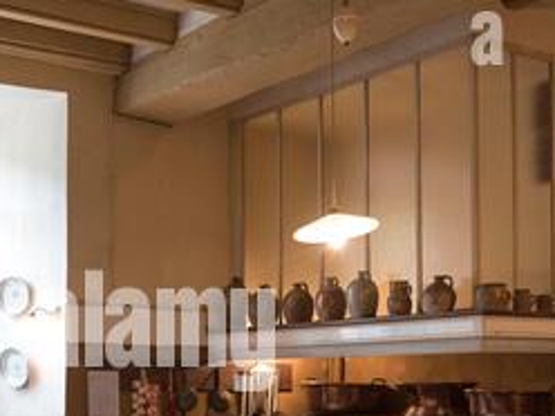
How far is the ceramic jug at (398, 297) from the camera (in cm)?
465.6
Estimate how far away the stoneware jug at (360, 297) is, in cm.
482.0
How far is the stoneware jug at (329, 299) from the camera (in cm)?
501.6
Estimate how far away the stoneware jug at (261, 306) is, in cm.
550.8
